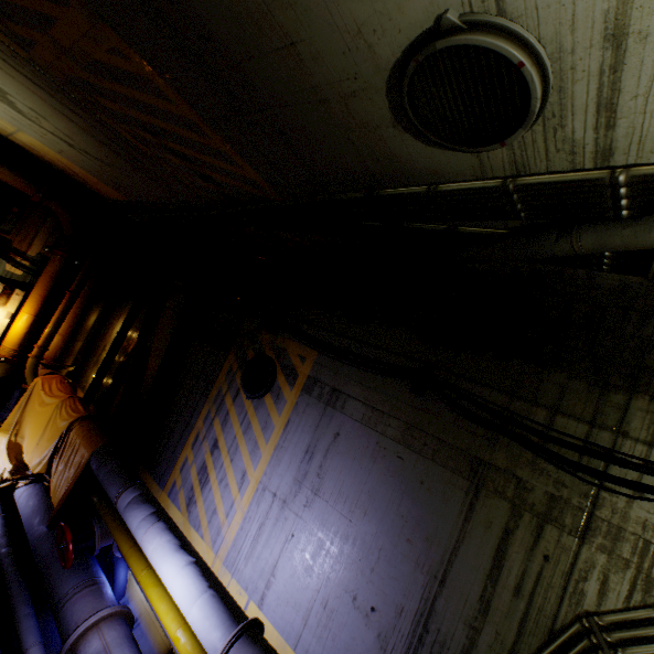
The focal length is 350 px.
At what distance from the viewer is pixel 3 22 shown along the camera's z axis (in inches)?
135

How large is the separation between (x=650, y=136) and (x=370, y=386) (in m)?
4.00

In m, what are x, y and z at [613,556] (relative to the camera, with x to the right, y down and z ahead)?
(2.65, 2.13, 3.33)

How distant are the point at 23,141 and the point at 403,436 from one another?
32.1 ft

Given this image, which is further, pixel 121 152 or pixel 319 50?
pixel 121 152

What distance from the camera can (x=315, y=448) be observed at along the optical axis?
537 centimetres

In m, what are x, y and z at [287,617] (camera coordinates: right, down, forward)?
(-0.54, 3.87, 4.72)

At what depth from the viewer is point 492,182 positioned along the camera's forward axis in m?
2.54

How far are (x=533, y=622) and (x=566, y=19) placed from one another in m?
4.70

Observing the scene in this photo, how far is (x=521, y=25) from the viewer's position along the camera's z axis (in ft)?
5.39

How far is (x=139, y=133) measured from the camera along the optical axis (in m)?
4.58

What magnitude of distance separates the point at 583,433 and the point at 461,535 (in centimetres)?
172

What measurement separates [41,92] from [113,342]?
6.36 metres

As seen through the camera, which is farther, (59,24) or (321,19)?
(59,24)

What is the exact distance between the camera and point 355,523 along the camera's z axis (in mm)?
4667

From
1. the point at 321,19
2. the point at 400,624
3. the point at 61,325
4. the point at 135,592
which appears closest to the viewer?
the point at 321,19

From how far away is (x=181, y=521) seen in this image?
630 centimetres

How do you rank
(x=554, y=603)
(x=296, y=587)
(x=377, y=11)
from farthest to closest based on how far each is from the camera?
(x=296, y=587) > (x=554, y=603) > (x=377, y=11)

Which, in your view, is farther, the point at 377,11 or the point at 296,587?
the point at 296,587

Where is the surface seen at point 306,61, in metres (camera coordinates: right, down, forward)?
(-0.14, -1.77, 2.34)

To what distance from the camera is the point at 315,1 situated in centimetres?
193

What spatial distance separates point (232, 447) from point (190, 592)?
2.30 m

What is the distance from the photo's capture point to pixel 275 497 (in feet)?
17.9
